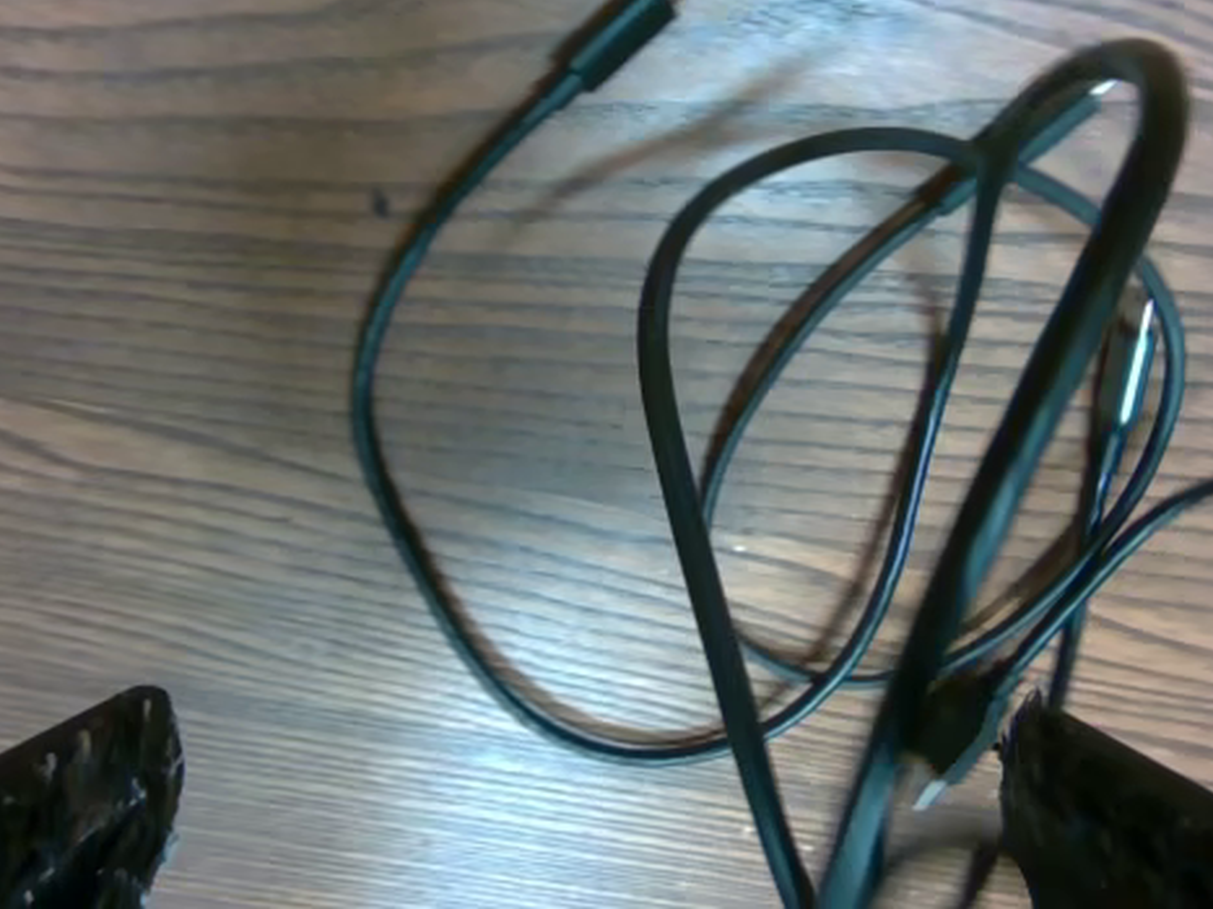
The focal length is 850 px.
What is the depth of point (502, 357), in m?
0.190
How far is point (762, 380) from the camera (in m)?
0.195
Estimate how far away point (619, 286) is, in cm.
18.5
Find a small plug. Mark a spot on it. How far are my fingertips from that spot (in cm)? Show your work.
Where the fingertips would meet: at (596, 741), depth ≈ 9.5 cm
Small plug: at (957, 736), depth ≈ 23.2 cm
Forward = object depth − fingertip depth = 23.2 − 9.5 = 13.7 cm
Right of the fingertips ≈ 9.8 cm
Down from the fingertips ≈ 4.7 cm
Straight-line distance = √(forward² + right² + down²) = √(13.7² + 9.8² + 4.7²) = 17.5 cm
